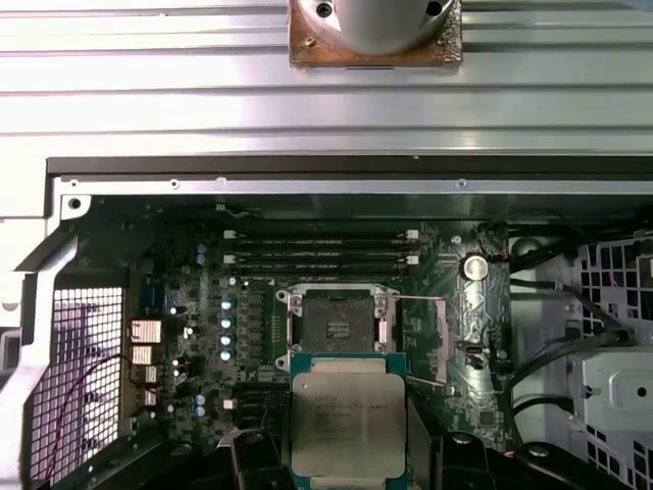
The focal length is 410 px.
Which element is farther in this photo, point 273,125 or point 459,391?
point 273,125

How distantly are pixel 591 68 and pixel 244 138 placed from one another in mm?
322

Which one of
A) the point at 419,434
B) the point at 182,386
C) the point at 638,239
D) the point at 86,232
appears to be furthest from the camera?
the point at 182,386

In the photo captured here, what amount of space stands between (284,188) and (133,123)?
0.25 meters

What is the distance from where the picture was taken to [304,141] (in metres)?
0.37

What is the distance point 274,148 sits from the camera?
36.6cm

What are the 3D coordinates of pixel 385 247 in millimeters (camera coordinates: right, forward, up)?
(50, 336, 1)

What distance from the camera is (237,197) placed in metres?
0.20

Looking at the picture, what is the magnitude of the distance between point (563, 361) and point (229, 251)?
29.9 cm

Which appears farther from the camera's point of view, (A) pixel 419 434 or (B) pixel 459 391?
(B) pixel 459 391

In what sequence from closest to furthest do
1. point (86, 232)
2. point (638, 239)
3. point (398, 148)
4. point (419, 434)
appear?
point (419, 434), point (86, 232), point (638, 239), point (398, 148)

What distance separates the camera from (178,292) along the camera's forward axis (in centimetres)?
34.1

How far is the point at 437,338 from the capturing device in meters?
0.33

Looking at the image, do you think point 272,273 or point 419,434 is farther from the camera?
point 272,273

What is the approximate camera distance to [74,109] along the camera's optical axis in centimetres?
37.3

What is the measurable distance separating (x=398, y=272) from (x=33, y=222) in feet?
0.82

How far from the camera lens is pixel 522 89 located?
365 millimetres

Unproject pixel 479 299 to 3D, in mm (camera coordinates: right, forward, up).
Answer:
(128, 335, -42)

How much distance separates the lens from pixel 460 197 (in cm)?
20.5

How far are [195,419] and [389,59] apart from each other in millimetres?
353

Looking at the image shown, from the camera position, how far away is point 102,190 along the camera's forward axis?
0.20 metres

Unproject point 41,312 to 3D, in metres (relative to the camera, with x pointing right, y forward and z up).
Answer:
(-0.148, 0.209, -0.033)

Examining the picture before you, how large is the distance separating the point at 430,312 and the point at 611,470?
0.18 m
